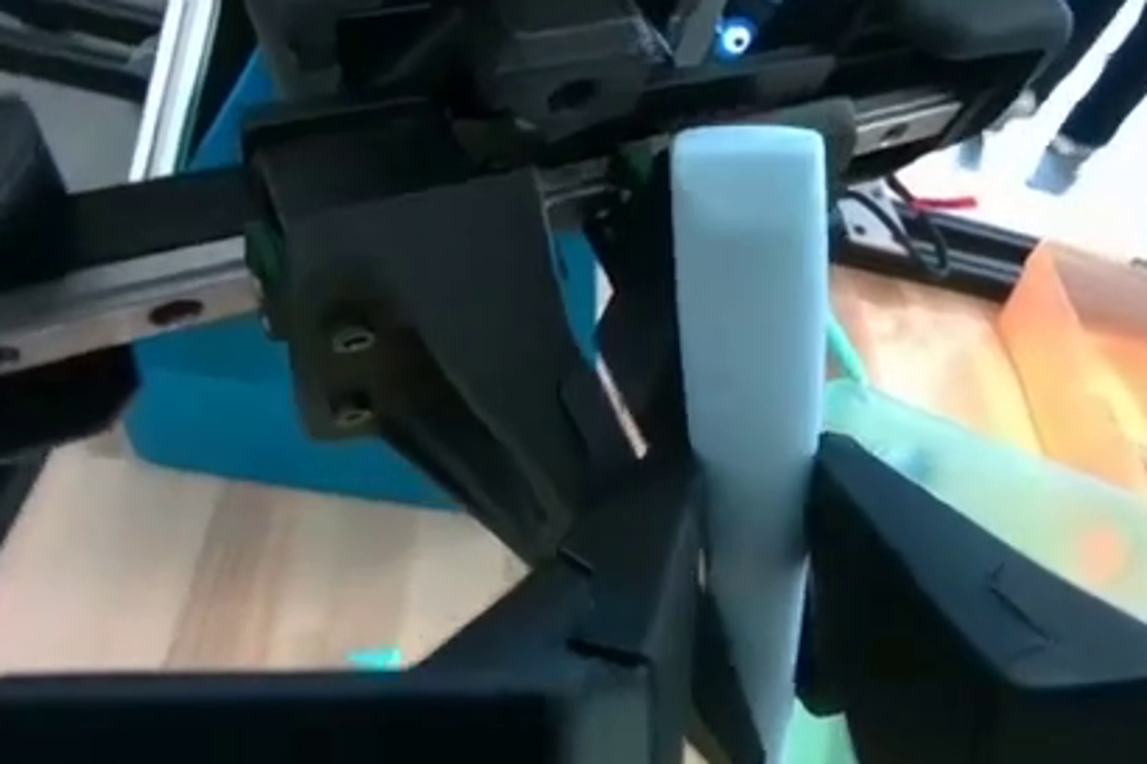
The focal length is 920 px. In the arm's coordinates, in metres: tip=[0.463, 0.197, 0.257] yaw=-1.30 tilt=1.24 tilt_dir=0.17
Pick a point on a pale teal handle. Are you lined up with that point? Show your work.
Pale teal handle: at (742, 477)
Spot straight below the gripper: (776, 488)
Gap right in the picture ≈ -0.008 m
Gap up in the picture ≈ -0.008 m
Picture right, in the arm's axes = (cos(yaw), sin(yaw)) = (cos(-1.30), sin(-1.30)) = (0.267, -0.964)
Picture up, in the arm's axes = (-sin(yaw), cos(yaw)) = (0.964, 0.267)
Move = gap right × picture right + gap up × picture up = -0.008 × (0.267, -0.964) + (-0.008) × (0.964, 0.267) = (-0.010, 0.006) m
Target = tip + move = (0.463, 0.197) + (-0.010, 0.006) = (0.453, 0.203) m
Length of the move = √((-0.010)² + 0.006²) = 0.012 m
Lined up (within 0.02 m)? 0.012 < 0.02, so yes
